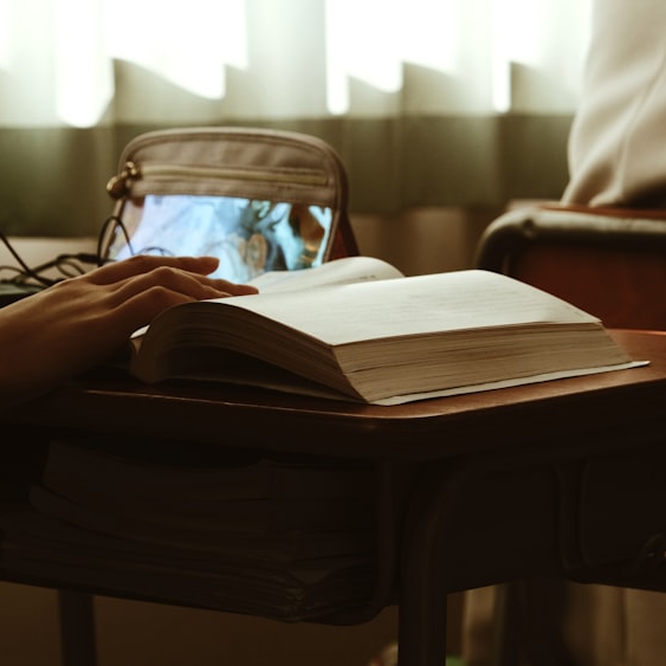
Judging from the image, how far is the open book seen at (379,335) from the stack of book under desk seen at (200,528)? Roughly is fine.
about 15 centimetres
